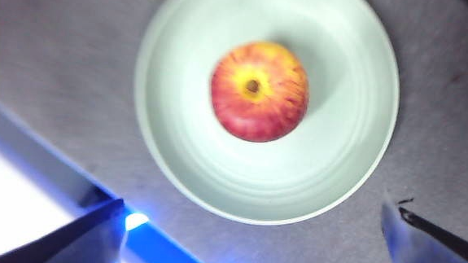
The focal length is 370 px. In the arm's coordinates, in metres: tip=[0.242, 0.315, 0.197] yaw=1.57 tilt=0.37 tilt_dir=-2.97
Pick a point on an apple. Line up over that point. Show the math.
Apple: at (260, 79)
Where the gripper would land: (270, 168)
Error right in the picture ≈ -0.005 m
Error up in the picture ≈ 0.064 m
Picture right, in the arm's axes = (cos(yaw), sin(yaw)) = (cos(1.57), sin(1.57)) = (0.001, 1.000)
Picture up, in the arm's axes = (-sin(yaw), cos(yaw)) = (-1.000, 0.001)
Move = error right · picture right + error up · picture up = -0.005 · (0.001, 1.000) + 0.064 · (-1.000, 0.001) = (-0.064, -0.005) m
Target = tip + move = (0.242, 0.315) + (-0.064, -0.005) = (0.178, 0.310) m
Length of the move = √((-0.064)² + (-0.005)²) = 0.064 m
Lined up before the move (within 0.02 m)? 0.064 ≥ 0.02, so no
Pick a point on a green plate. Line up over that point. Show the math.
Green plate: at (286, 1)
Where the gripper would land: (270, 168)
Error right in the picture ≈ 0.012 m
Error up in the picture ≈ 0.133 m
Picture right, in the arm's axes = (cos(yaw), sin(yaw)) = (cos(1.57), sin(1.57)) = (0.001, 1.000)
Picture up, in the arm's axes = (-sin(yaw), cos(yaw)) = (-1.000, 0.001)
Move = error right · picture right + error up · picture up = 0.012 · (0.001, 1.000) + 0.133 · (-1.000, 0.001) = (-0.133, 0.012) m
Target = tip + move = (0.242, 0.315) + (-0.133, 0.012) = (0.109, 0.327) m
Length of the move = √((-0.133)² + 0.012²) = 0.134 m
Lined up before the move (within 0.02 m)? 0.134 ≥ 0.02, so no
